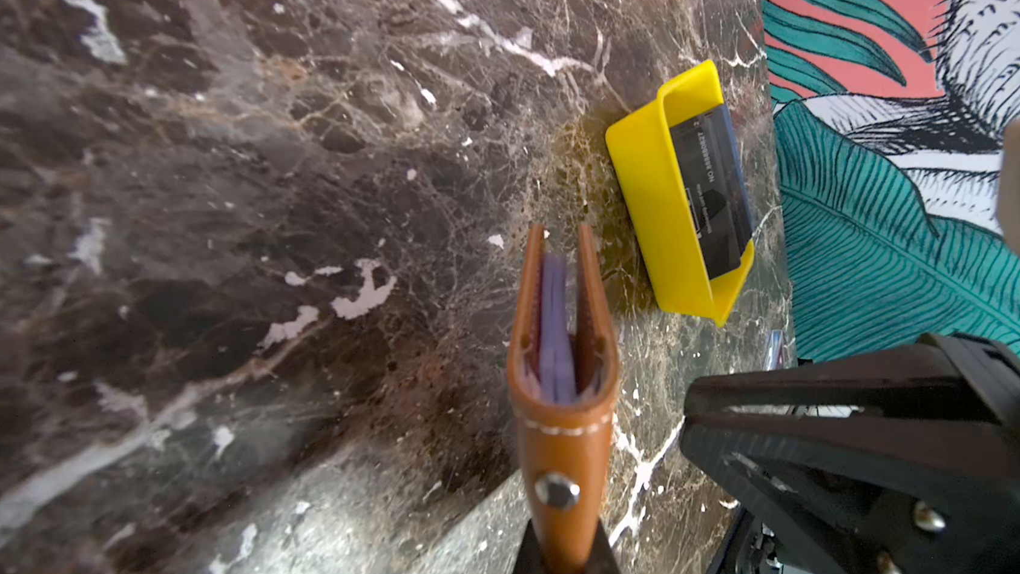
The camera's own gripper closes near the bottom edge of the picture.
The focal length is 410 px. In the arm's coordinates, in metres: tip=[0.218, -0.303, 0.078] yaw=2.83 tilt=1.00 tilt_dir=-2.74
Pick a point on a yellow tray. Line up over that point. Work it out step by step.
Yellow tray: at (641, 151)
Spot straight below the gripper: (409, 483)
Gap right in the image ≈ 0.109 m
Gap up in the image ≈ 0.139 m
Image right, in the arm's axes = (cos(yaw), sin(yaw)) = (cos(2.83), sin(2.83)) = (-0.952, 0.307)
Image up, in the arm's axes = (-sin(yaw), cos(yaw)) = (-0.307, -0.952)
Move = gap right × image right + gap up × image up = 0.109 × (-0.952, 0.307) + 0.139 × (-0.307, -0.952) = (-0.146, -0.099) m
Target = tip + move = (0.218, -0.303) + (-0.146, -0.099) = (0.072, -0.402) m
Distance to move = √((-0.146)² + (-0.099)²) = 0.176 m
Lined up to begin with (within 0.02 m)? 0.176 ≥ 0.02, so no
